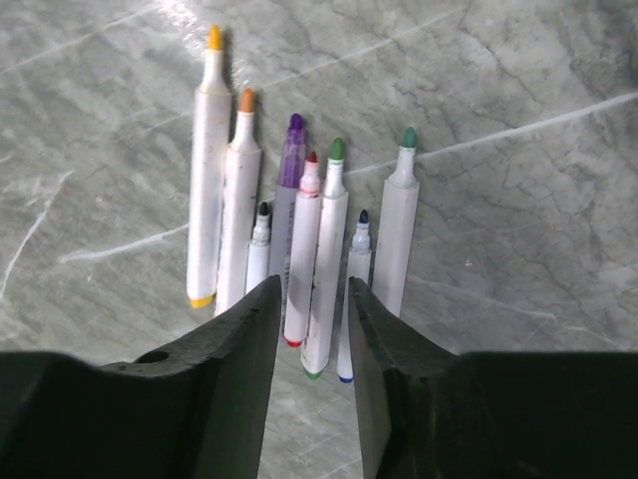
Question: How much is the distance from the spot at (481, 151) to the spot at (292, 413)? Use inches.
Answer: 6.5

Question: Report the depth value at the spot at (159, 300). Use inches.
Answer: 7.4

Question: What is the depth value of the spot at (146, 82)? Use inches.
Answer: 5.6

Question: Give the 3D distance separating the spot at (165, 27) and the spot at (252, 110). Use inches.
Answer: 1.6

